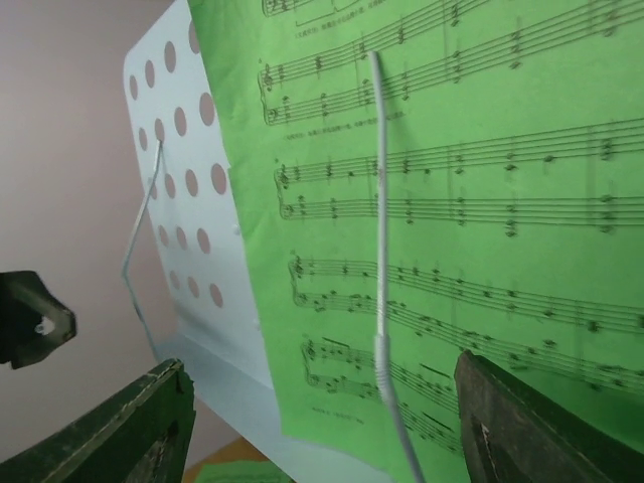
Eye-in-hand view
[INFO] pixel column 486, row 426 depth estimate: 0.079 m.
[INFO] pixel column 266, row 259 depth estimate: 0.201 m.
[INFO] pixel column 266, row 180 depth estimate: 0.188 m.
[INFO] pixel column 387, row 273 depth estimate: 0.148 m.
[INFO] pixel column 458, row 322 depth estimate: 0.138 m.
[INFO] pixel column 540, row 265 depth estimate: 0.110 m.
